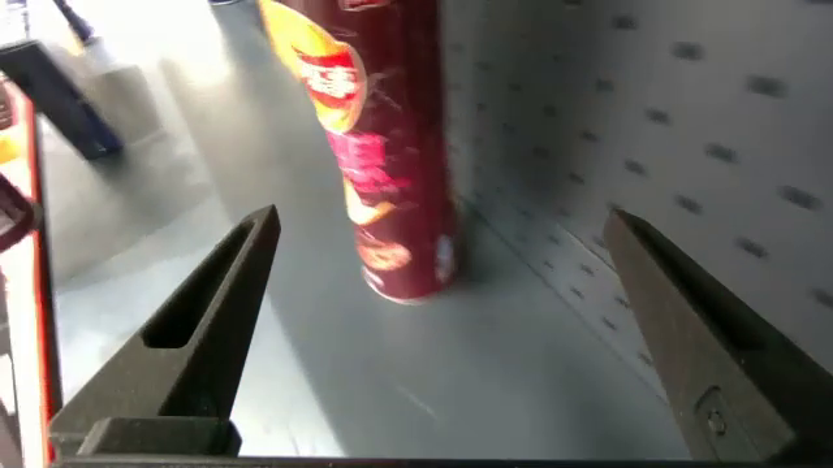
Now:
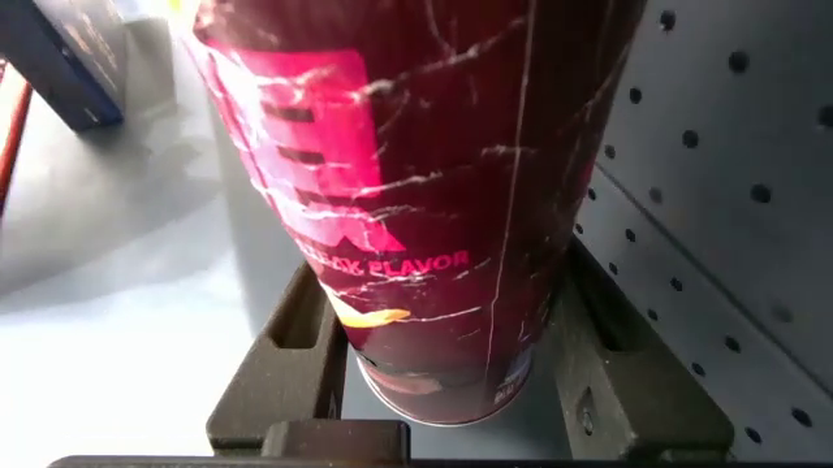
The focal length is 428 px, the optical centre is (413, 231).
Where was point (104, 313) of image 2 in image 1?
[148, 277]
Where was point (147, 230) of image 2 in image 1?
[164, 222]
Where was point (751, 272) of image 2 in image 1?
[526, 171]
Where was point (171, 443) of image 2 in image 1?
hidden
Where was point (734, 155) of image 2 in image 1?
[503, 111]
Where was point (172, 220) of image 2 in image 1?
[181, 212]
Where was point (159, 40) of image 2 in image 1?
[136, 84]
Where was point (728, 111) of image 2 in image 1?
[495, 90]
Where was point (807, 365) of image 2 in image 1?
[556, 212]
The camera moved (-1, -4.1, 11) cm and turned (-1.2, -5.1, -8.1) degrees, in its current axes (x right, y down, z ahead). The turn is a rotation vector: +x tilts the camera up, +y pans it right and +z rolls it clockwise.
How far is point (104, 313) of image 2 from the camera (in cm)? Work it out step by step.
In image 1: (148, 277)
Lens distortion: small
With the camera's turn undone = (148, 277) rotated by (1.2, 5.1, 8.1) degrees = (195, 233)
Parallax in x = 195 − 104 = 91 px
Pixels from centre = 195 − 413 = -218 px
Depth = (focal length × move right − pixels from centre × move ahead) ÷ parallax = (428 × (-1) − (-218) × 11) ÷ 91 = (-428 − (-2398)) ÷ 91 = 1970 ÷ 91 = 21.6 cm
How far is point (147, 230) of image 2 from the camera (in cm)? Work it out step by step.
In image 1: (164, 222)
Lens distortion: small
With the camera's turn undone = (164, 222) rotated by (1.2, 5.1, 8.1) degrees = (216, 183)
Parallax in x = 216 − 147 = 69 px
Pixels from centre = 216 − 413 = -197 px
Depth = (focal length × move right − pixels from centre × move ahead) ÷ parallax = (428 × (-1) − (-197) × 11) ÷ 69 = (-428 − (-2167)) ÷ 69 = 1739 ÷ 69 = 25.2 cm
